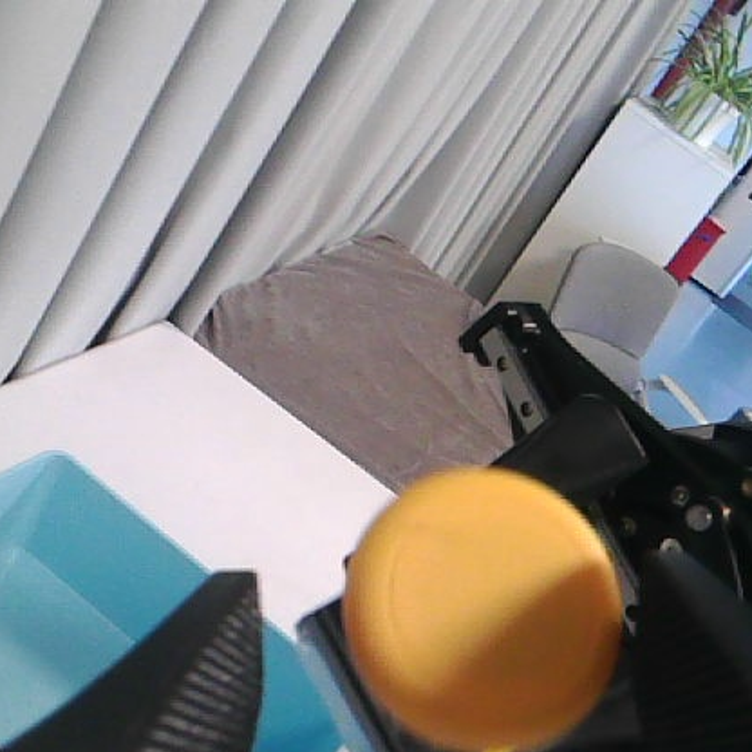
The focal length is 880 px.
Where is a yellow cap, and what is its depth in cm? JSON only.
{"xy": [483, 606], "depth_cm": 10.9}
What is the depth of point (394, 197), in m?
1.647
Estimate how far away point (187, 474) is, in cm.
89.5
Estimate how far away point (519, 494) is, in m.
0.117
